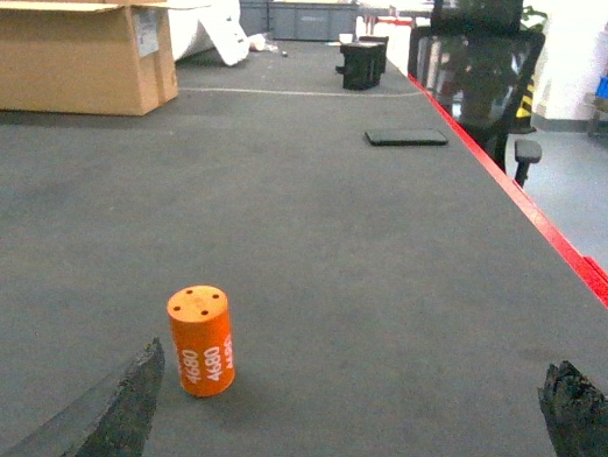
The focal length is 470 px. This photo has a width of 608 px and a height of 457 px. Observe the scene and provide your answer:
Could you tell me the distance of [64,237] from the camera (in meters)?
0.610

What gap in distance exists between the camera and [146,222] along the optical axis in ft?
2.154

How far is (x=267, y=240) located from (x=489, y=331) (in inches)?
11.45

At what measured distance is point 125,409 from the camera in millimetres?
81

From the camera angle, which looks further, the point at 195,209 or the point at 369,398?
the point at 195,209

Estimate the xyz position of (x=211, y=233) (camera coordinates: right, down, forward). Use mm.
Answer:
(-124, 8, 627)

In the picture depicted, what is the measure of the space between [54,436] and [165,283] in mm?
461

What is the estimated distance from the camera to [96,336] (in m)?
0.431

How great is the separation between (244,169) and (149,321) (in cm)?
45.3

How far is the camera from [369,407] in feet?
1.194

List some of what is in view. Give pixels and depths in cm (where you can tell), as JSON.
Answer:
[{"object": "rack", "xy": [605, 104]}, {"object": "orange cap", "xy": [200, 342], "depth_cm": 34.0}]

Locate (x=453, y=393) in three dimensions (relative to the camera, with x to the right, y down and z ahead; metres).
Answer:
(0.124, 0.137, 0.381)

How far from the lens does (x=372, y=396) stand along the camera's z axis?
37.4cm

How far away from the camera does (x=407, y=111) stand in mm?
1276

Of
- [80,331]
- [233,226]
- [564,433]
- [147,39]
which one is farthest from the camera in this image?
[147,39]

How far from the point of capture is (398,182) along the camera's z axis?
0.818 m

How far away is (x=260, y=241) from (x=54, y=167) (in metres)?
0.479

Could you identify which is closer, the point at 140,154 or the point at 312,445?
the point at 312,445
